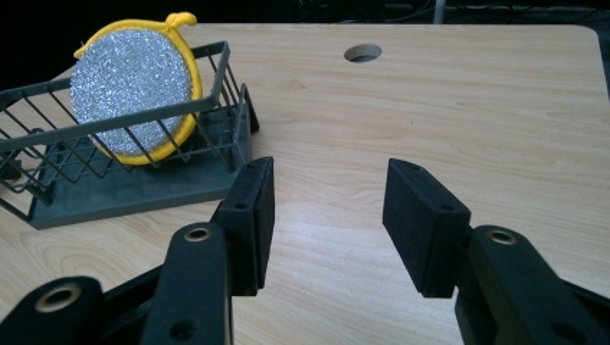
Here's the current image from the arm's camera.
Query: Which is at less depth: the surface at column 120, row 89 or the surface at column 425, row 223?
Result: the surface at column 425, row 223
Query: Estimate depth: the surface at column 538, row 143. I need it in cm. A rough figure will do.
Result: 26 centimeters
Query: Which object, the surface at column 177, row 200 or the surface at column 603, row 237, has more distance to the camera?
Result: the surface at column 177, row 200
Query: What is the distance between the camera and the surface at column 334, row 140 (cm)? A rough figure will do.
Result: 31 centimeters
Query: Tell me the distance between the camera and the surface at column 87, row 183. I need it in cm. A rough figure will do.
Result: 31 centimeters
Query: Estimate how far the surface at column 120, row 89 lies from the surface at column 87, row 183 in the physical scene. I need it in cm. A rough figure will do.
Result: 12 centimeters
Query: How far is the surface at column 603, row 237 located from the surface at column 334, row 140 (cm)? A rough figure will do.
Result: 21 centimeters
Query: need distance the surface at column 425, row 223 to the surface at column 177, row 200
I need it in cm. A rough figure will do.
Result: 25 centimeters
